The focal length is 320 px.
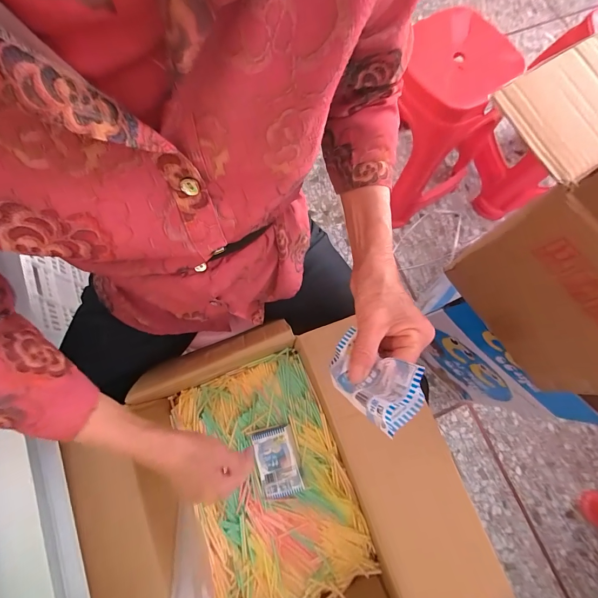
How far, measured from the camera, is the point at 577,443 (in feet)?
3.382

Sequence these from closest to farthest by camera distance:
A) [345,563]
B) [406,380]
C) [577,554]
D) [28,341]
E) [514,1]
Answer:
[406,380] → [28,341] → [345,563] → [577,554] → [514,1]

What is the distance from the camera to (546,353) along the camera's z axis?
46.7cm

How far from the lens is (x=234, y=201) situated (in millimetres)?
263

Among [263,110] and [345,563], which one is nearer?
[263,110]

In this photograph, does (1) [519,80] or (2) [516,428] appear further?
(2) [516,428]

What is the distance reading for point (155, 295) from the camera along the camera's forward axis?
0.362 m

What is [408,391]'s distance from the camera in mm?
243

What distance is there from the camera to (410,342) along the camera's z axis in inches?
11.14

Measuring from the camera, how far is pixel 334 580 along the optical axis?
0.516m

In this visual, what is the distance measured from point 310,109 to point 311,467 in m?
0.557

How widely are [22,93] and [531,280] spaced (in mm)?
524

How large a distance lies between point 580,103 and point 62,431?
2.049ft

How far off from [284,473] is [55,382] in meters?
0.394

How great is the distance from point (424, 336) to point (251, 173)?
0.660ft

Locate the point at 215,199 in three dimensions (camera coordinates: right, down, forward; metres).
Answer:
(-0.069, -0.082, 0.257)

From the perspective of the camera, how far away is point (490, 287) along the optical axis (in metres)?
0.492

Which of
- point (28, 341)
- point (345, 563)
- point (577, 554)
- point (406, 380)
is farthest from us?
point (577, 554)

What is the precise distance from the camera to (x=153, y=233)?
0.820ft

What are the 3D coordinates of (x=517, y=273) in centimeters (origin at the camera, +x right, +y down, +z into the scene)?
(29.7, -3.5, 44.1)

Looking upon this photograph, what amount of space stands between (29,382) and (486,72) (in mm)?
1040

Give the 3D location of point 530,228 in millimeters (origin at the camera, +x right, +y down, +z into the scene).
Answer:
(285, -88, 398)

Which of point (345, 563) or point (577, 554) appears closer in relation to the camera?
point (345, 563)
